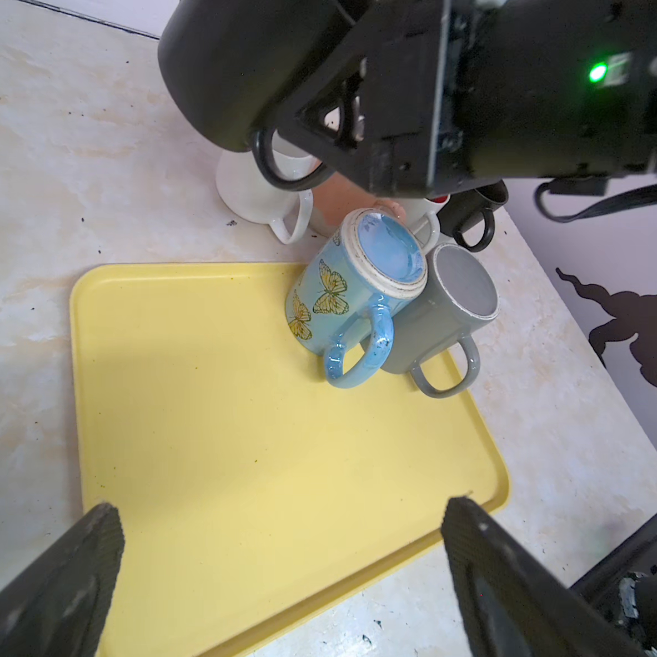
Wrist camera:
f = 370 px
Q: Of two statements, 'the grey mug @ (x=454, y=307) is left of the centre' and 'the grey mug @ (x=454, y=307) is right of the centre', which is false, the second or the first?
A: The first.
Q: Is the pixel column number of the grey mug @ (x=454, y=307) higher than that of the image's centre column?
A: Yes.
